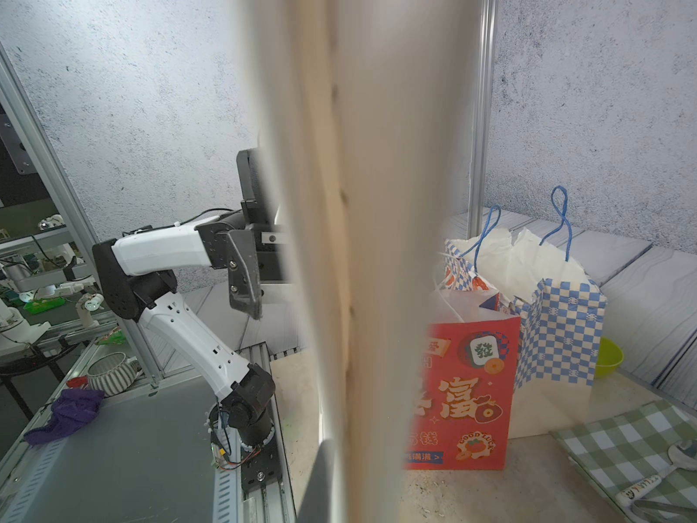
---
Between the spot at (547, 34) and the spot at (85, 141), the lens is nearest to the spot at (85, 141).
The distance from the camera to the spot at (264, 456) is 51.4cm.
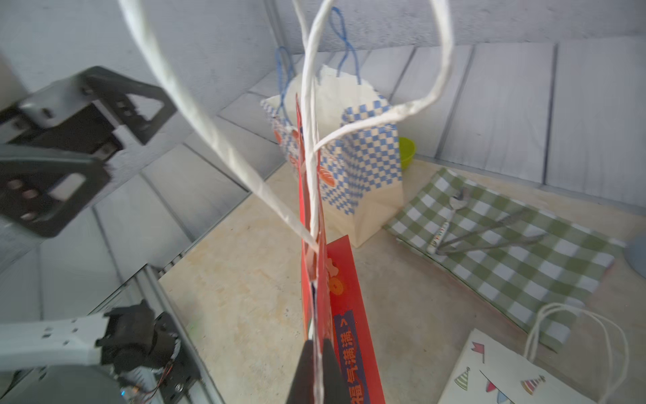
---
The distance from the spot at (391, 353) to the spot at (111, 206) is 68.6cm.
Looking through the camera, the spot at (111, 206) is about 54.4cm away.
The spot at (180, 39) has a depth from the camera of 54.1cm.
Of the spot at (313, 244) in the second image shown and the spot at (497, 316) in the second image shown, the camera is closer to the spot at (313, 244) in the second image shown.
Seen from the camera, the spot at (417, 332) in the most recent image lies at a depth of 38.1cm.
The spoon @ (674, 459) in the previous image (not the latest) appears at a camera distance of 42.7cm.
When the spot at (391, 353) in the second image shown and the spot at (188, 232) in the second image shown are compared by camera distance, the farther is the spot at (188, 232) in the second image shown.
